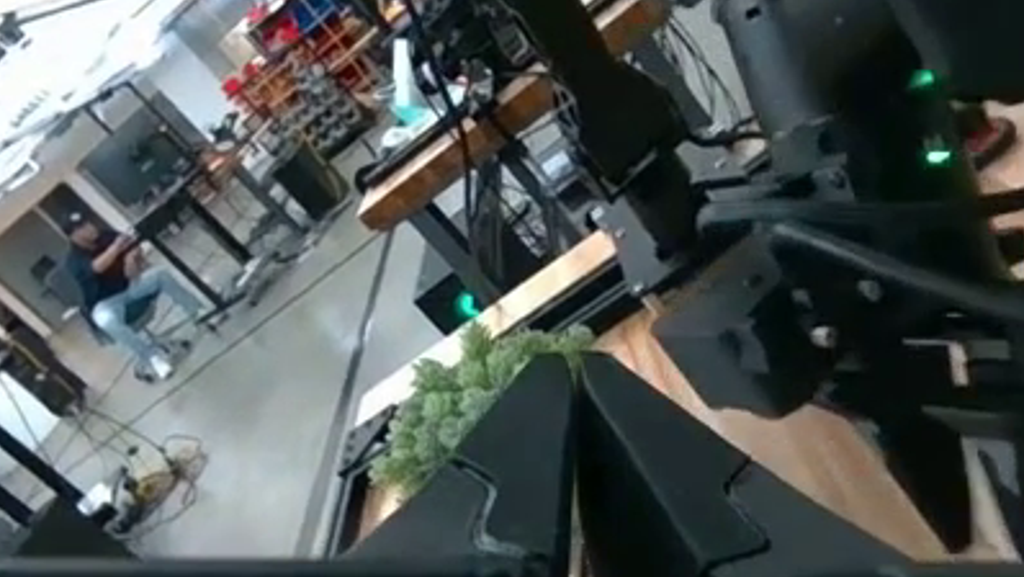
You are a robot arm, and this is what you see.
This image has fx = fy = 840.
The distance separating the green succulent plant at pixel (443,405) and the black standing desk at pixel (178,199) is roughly 5.51 m.
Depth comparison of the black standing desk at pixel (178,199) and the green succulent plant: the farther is the black standing desk.
